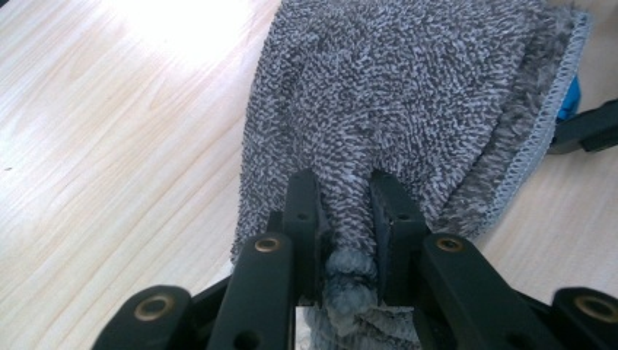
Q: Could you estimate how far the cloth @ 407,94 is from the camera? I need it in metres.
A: 0.102 m
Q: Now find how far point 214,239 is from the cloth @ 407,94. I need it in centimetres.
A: 11.8 cm
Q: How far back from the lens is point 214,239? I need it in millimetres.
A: 164 mm
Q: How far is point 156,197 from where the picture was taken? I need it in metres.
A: 0.176 m
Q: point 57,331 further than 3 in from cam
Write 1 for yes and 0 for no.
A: 1
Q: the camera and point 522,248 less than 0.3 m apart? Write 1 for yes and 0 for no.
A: 1
